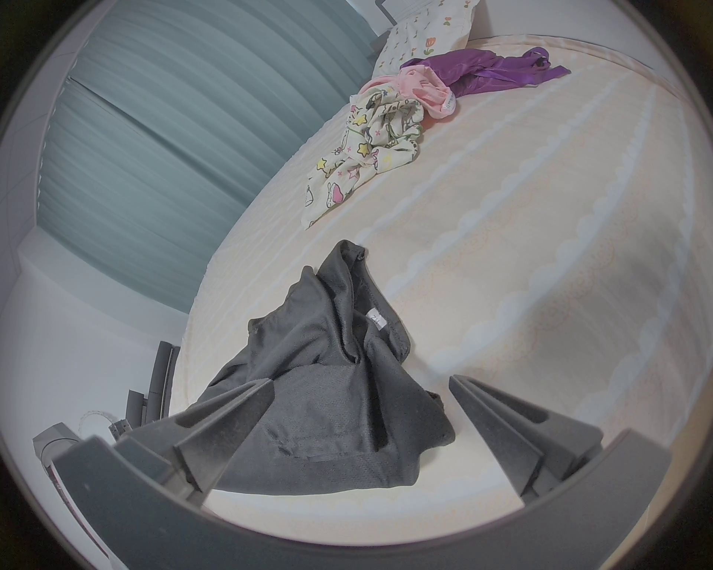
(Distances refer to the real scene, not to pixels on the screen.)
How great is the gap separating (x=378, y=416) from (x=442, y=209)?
0.18 meters

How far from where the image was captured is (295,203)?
1.445ft

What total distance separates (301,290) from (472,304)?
0.18 m

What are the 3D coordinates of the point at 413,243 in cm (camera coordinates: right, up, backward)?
(5.3, 3.8, -17.2)

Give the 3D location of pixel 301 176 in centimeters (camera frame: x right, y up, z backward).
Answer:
(-17.4, 34.7, -55.2)

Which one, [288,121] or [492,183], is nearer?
[492,183]

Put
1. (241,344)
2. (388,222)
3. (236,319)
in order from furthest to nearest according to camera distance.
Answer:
1. (236,319)
2. (241,344)
3. (388,222)

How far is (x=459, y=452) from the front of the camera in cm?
8.2

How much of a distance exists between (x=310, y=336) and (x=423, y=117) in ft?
1.10

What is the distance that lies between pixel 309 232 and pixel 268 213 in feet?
1.27

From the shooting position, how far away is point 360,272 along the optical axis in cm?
19.3

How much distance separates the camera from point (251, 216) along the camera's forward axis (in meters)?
0.84

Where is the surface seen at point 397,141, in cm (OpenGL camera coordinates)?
(6.0, 20.9, -23.7)

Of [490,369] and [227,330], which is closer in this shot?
[490,369]

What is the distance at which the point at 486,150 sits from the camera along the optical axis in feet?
0.52

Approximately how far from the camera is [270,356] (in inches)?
7.63

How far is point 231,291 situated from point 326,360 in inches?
18.06

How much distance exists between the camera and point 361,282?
186mm

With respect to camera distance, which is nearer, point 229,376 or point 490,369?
point 490,369

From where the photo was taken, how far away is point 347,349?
142 mm

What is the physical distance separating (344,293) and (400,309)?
2.00 inches

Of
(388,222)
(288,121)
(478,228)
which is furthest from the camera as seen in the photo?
(288,121)

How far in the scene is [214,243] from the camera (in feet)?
5.03
